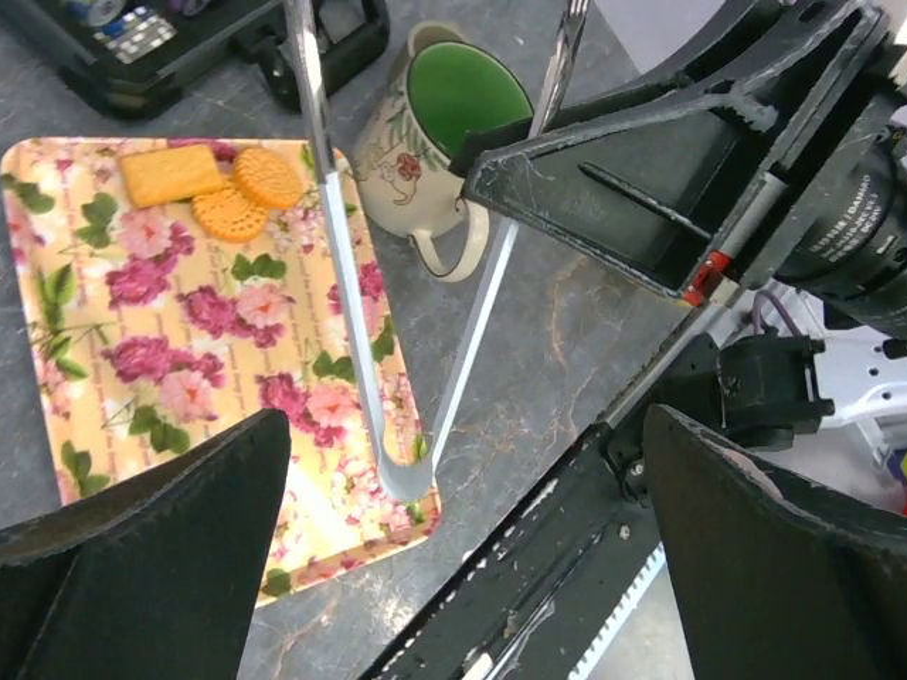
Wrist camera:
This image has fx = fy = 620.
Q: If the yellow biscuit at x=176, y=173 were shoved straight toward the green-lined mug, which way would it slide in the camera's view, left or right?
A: right
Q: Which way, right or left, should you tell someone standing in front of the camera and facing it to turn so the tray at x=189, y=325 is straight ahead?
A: right
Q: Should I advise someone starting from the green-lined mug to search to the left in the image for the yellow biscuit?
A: yes
